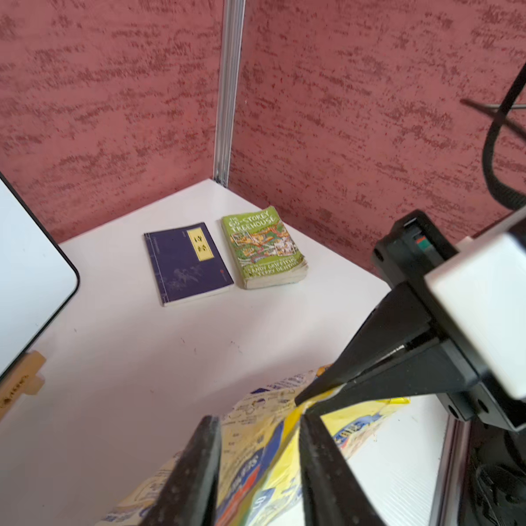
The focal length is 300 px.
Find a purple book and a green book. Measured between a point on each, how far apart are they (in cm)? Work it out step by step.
Purple book: pixel (189, 267), depth ≈ 56.7 cm
Green book: pixel (270, 261), depth ≈ 58.8 cm
Gap across the image ≈ 15.7 cm
Depth gap = 58.8 - 56.7 = 2.1 cm
Distance = √(gap across the image² + depth gap²) = √(15.7² + 2.1²) = 15.8 cm
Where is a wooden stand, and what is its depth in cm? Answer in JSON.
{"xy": [25, 380], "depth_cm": 33.9}
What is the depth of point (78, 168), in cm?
54.7
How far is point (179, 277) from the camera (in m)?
0.548
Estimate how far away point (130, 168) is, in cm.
64.2
